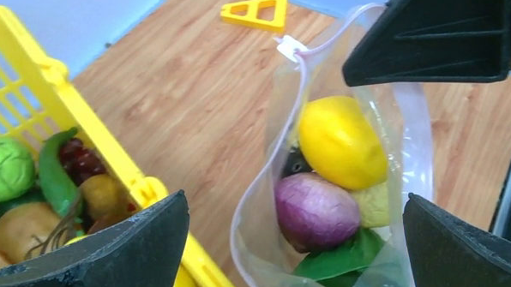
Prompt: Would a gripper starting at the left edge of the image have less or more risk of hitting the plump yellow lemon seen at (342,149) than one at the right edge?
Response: Less.

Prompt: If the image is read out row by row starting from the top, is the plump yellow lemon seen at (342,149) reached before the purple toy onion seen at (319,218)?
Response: Yes.

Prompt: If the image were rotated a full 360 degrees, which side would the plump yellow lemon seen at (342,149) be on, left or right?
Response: Right.

